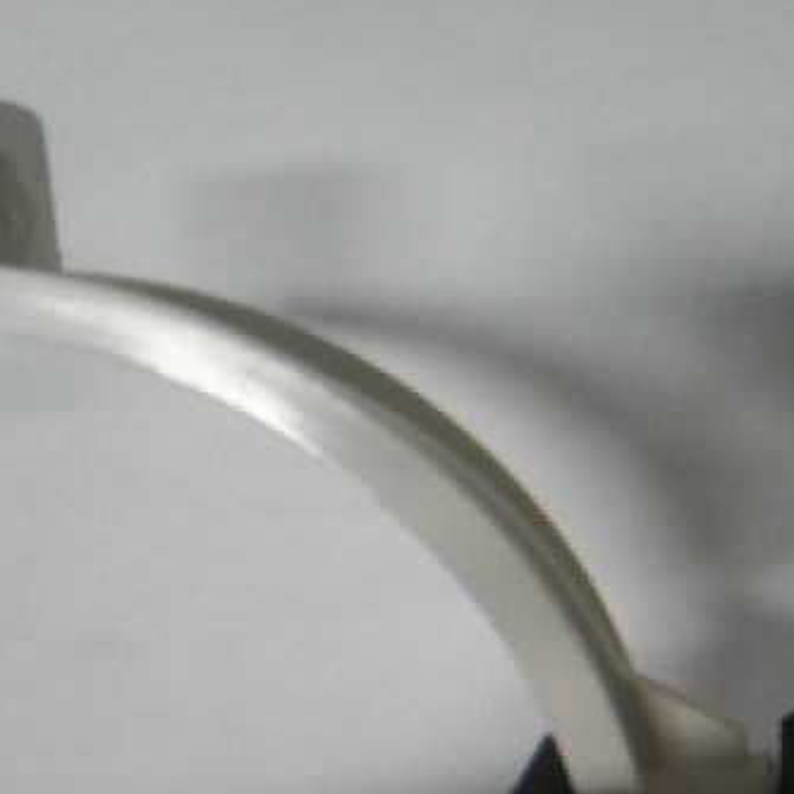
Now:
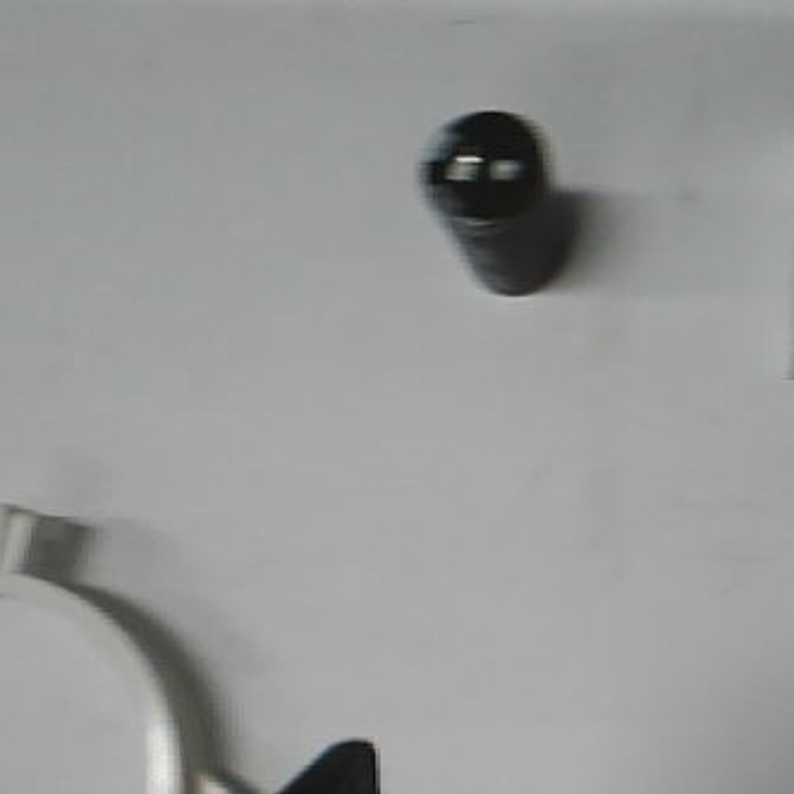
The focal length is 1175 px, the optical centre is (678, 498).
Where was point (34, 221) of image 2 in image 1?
out of view
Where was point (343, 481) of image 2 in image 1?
[441, 106]
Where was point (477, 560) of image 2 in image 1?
[745, 237]
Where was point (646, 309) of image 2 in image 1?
out of view
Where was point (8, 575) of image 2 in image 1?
out of view
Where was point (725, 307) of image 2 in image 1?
out of view
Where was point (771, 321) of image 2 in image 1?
out of view
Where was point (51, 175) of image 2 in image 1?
out of view
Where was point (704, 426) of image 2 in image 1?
out of view
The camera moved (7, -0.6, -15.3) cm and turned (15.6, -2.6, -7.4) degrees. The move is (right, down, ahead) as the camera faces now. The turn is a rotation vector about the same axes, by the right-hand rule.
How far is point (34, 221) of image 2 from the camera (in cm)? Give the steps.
Same point in image 1: out of view, so can't triangulate
Depth by eye ≈ 33.5 cm
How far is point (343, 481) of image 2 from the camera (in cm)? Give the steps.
Same point in image 1: (441, 106)
Lens distortion: small
Without the rotation = (441, 106) rotated by (-15.6, 2.6, 7.4) degrees = (536, 418)
Disparity in x = 536 - 343 = 193 px
Pixels from centre = 536 - 678 = -142 px
Depth = (focal length × move right - pixels from centre × move ahead) / disparity = (1175 × 7 - (-142) × (-15.3)) / 193 = (8225 - 2172.6) / 193 = 6052.4 / 193 = 31.4 cm
